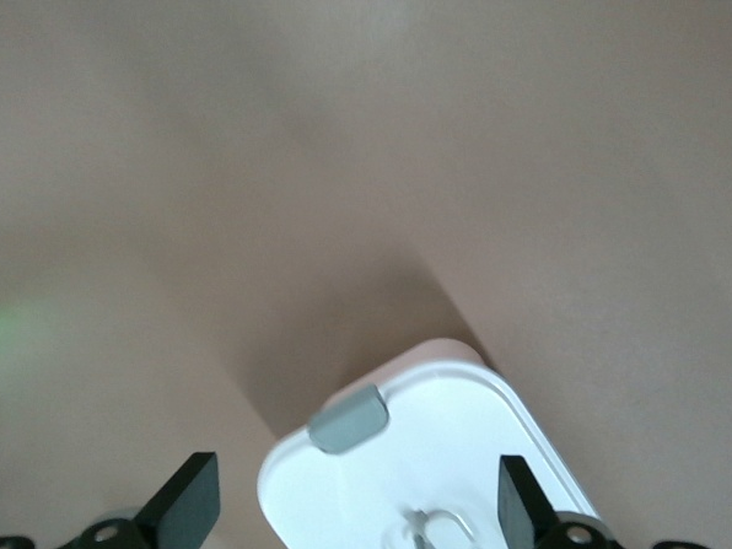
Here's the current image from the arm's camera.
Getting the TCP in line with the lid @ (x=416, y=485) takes 3.3 centimeters right and 10.5 centimeters down.
